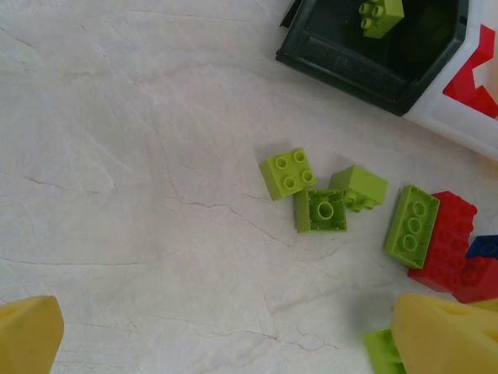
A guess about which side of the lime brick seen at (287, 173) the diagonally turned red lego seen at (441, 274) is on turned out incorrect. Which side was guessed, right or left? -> left
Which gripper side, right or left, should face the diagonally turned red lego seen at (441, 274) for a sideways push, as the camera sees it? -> right
